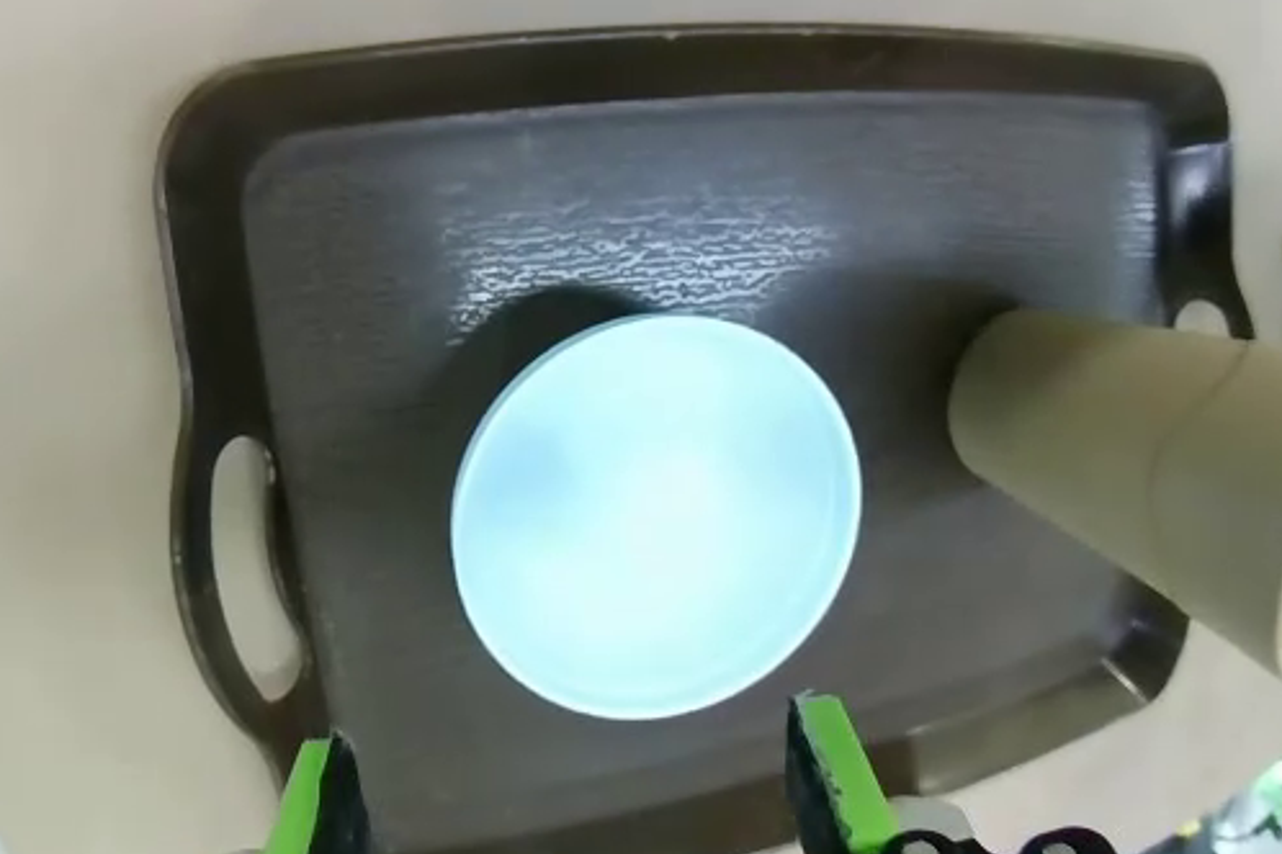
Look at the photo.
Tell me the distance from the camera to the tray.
~26.2 cm

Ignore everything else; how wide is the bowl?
~12.2 cm

